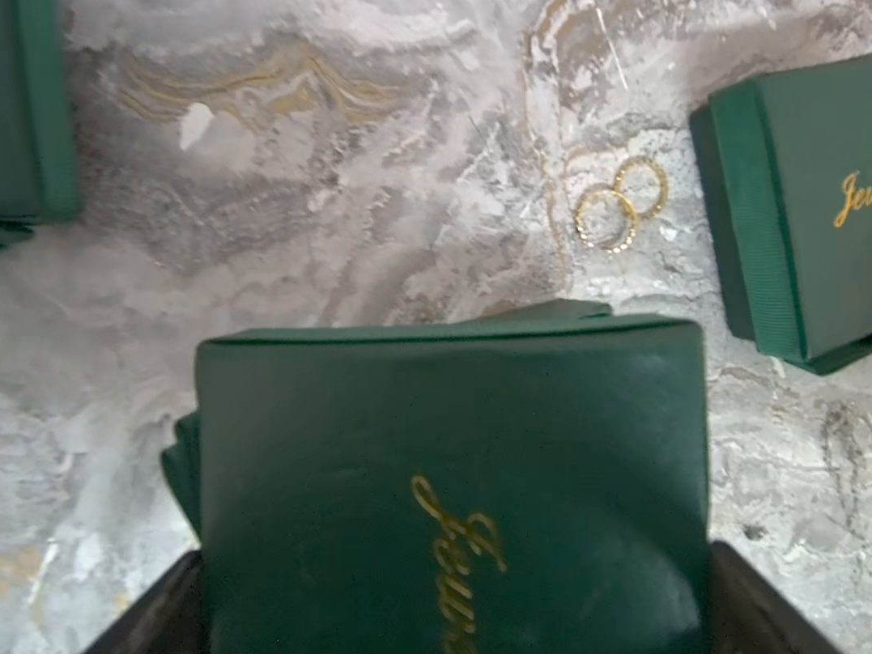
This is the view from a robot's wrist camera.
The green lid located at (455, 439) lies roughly 3.1 cm from the fingertips.
